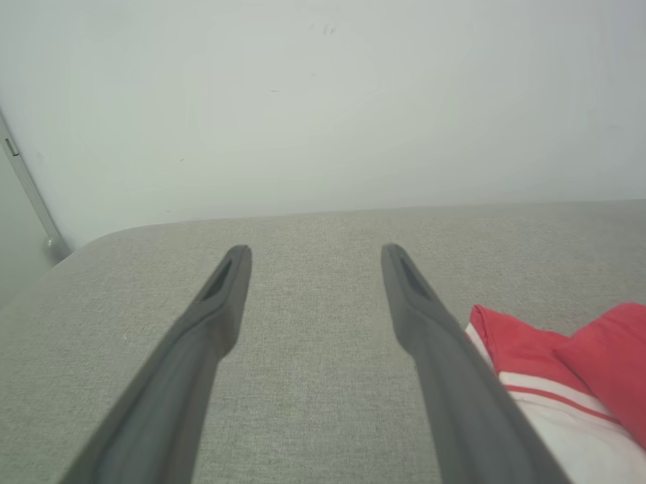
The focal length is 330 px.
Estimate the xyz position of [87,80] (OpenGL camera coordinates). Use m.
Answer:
(-0.454, 0.312, -0.620)

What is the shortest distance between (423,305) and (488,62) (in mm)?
650

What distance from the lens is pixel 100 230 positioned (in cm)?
80.0

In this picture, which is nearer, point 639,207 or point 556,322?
point 556,322

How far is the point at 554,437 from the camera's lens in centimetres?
18.0

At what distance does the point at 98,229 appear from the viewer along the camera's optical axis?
799mm

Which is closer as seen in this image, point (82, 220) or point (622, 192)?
point (622, 192)

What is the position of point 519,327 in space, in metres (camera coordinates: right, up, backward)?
(0.138, -0.060, -0.233)

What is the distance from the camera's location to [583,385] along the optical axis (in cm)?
19.8

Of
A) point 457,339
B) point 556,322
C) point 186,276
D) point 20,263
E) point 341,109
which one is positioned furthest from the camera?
point 20,263

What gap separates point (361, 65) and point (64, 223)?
0.779 metres

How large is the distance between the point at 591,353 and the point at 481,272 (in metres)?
0.141

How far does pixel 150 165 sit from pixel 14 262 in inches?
14.04

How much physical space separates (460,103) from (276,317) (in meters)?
0.536

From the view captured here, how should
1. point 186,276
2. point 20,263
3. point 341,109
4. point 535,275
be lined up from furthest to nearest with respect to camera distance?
point 20,263
point 341,109
point 186,276
point 535,275

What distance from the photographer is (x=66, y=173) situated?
72.8 centimetres

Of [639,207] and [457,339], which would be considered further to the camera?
[639,207]

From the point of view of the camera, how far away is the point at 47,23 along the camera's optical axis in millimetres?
569

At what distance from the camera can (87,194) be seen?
75.2 cm

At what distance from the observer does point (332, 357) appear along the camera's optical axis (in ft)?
0.859

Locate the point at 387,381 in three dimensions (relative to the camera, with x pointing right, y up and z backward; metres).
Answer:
(0.046, -0.101, -0.241)

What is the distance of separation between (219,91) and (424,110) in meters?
0.388

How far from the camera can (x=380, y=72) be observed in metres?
0.586
